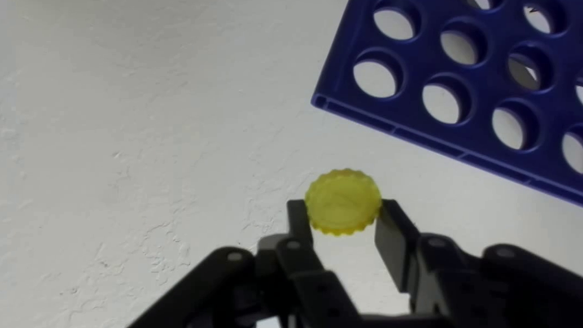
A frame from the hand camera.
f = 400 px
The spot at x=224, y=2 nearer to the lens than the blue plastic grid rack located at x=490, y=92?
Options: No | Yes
No
